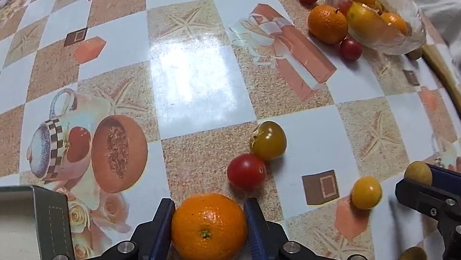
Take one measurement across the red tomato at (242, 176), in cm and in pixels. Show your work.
Real span ≈ 2.2 cm
Edges: (228, 181), (266, 168)
Span in the image = √((266 - 228)² + (181 - 168)²) = 40 px
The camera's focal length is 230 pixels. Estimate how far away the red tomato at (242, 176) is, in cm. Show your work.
Depth = focal length · real span / span in the image = 230 · 2.2 / 40 = 12.7 cm
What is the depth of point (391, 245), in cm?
11.5
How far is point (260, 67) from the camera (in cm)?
15.6
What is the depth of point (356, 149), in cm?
13.7
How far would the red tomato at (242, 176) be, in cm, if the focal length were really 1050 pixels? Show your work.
Depth = focal length · real span / span in the image = 1050 · 2.2 / 40 = 57.8 cm
